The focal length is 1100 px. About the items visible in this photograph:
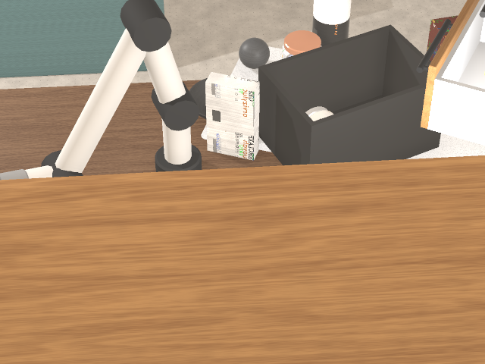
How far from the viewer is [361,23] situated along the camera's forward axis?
13.239ft

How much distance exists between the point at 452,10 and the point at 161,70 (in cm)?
238.3

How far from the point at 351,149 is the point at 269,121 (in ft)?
0.585

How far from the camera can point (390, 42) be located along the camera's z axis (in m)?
2.206

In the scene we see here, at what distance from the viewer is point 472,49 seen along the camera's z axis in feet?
6.336

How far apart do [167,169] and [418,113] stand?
48.7cm

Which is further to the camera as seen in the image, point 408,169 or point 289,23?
point 289,23

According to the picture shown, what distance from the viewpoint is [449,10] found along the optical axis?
4092mm

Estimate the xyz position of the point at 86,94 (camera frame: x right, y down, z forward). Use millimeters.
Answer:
(-328, -184, 2314)

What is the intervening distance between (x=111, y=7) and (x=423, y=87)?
180.2 centimetres

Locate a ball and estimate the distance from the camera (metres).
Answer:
[254, 53], 2.330 metres

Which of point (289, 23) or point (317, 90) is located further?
point (289, 23)

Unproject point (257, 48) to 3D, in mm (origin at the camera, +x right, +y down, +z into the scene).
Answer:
(31, -283, 2331)

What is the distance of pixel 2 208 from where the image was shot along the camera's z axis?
1.482 m

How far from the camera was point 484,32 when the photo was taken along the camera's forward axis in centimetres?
196.3

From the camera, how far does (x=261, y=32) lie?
13.104 feet

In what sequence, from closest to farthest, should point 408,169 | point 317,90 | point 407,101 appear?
point 408,169 → point 407,101 → point 317,90

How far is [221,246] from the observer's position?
1.564 m
